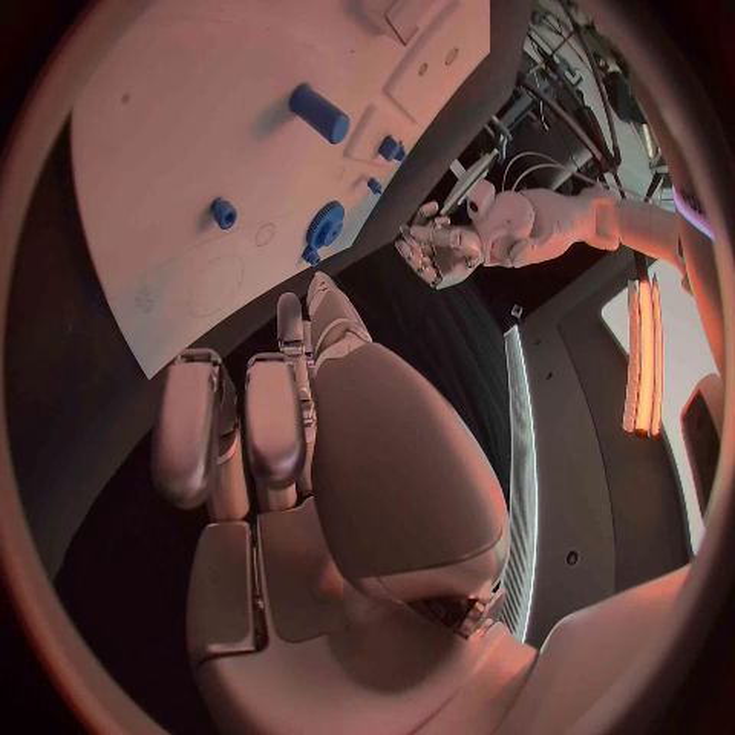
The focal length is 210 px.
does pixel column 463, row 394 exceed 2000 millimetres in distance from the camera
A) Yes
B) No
B
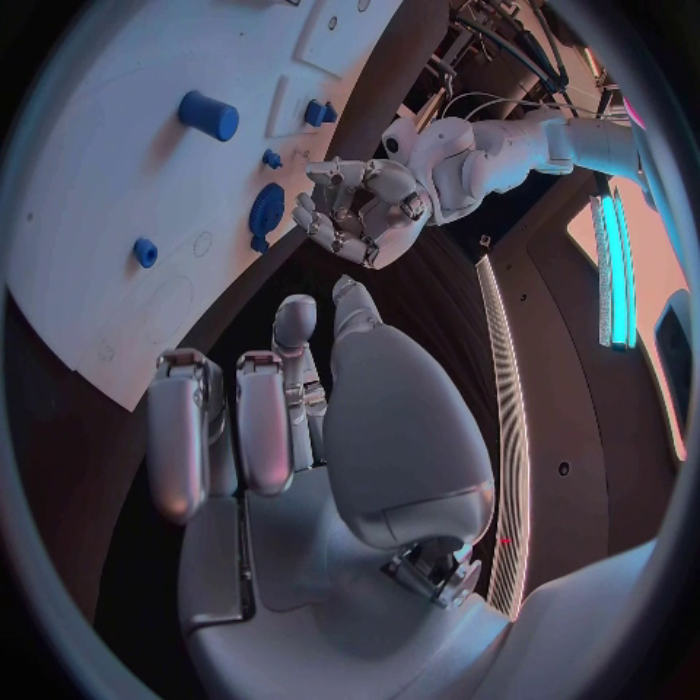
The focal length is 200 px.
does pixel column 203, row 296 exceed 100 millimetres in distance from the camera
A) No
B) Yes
B
